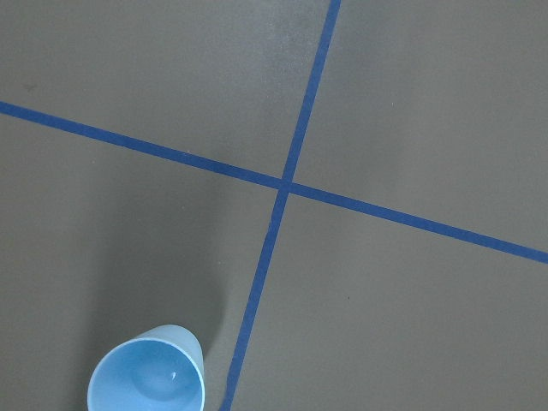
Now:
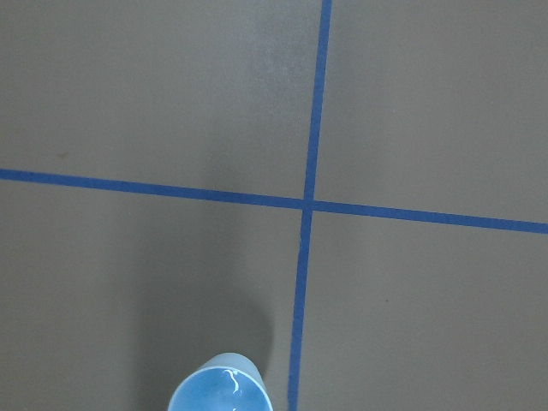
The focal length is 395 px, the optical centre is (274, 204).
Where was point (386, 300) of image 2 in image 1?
[348, 298]
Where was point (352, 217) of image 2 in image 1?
[328, 207]
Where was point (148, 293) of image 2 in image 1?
[100, 249]
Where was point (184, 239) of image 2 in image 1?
[148, 199]
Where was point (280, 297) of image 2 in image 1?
[238, 276]
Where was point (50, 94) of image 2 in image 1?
[29, 19]
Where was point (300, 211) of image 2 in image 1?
[275, 190]
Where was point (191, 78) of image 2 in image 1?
[184, 29]
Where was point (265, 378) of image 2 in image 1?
[206, 357]
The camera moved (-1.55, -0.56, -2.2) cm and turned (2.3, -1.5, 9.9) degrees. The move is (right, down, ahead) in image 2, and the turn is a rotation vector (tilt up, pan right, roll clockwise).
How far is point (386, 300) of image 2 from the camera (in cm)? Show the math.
In image 1: (348, 298)
Lens distortion: small
Without the rotation = (348, 298) rotated by (-2.3, 1.5, -9.9) degrees = (376, 300)
Disparity in x = 376 − 386 = -10 px
Pixels from centre = 376 − 274 = 102 px
Depth = (focal length × move right − pixels from centre × move ahead) ÷ disparity = (395 × (-1.55) − 102 × (-2.2)) ÷ (-10) = (-612.25 − (-224.4)) ÷ (-10) = -387.85 ÷ (-10) = 38.8 cm
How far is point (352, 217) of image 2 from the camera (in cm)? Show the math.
In image 1: (328, 207)
Lens distortion: small
Without the rotation = (328, 207) rotated by (-2.3, 1.5, -9.9) degrees = (340, 213)
Disparity in x = 340 − 352 = -12 px
Pixels from centre = 340 − 274 = 66 px
Depth = (focal length × move right − pixels from centre × move ahead) ÷ disparity = (395 × (-1.55) − 66 × (-2.2)) ÷ (-12) = (-612.25 − (-145.2)) ÷ (-12) = -467.05 ÷ (-12) = 38.9 cm
